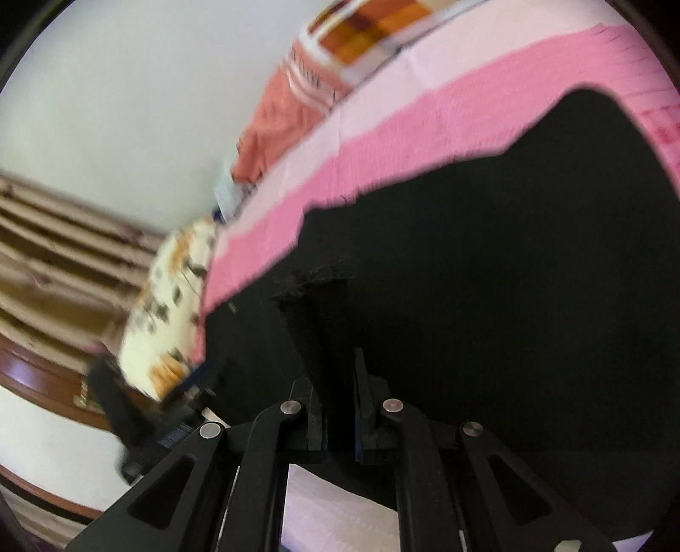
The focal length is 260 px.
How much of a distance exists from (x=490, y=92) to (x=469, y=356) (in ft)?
0.67

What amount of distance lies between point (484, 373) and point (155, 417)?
0.28 meters

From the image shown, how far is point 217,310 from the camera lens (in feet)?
1.28

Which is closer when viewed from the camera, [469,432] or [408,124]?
[469,432]

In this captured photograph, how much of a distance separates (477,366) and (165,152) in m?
0.90

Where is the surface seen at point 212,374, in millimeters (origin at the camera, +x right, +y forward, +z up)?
(-110, 200, -74)

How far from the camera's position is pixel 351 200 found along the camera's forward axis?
0.21 meters

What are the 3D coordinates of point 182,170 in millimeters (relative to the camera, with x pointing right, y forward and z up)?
(-512, 681, 385)

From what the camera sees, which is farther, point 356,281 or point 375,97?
point 375,97

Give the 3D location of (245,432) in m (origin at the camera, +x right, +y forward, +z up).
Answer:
(-0.030, 0.071, -0.046)

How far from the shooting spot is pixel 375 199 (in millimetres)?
189

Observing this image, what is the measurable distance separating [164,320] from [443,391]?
754 millimetres

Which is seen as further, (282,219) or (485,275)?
(282,219)

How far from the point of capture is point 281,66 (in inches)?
13.86

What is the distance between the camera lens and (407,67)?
0.789ft

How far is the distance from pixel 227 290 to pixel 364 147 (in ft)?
1.23

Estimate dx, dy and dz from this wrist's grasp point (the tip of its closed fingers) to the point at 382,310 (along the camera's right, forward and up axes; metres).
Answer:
(0.025, 0.031, 0.023)

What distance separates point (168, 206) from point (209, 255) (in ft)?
1.36

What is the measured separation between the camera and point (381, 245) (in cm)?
17.3

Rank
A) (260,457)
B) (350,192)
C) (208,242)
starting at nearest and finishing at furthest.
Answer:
(260,457), (350,192), (208,242)

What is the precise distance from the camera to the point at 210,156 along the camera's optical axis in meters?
0.64

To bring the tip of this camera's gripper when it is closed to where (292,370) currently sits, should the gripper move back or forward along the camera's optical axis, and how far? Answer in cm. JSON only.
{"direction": "forward", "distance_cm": 8.2}

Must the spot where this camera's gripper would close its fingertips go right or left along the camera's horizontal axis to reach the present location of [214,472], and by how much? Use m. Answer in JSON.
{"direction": "left", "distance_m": 0.034}

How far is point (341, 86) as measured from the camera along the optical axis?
323mm

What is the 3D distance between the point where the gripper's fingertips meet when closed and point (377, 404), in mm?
47

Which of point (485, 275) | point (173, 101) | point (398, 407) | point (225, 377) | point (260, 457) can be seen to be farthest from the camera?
point (173, 101)

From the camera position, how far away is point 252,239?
0.45 m
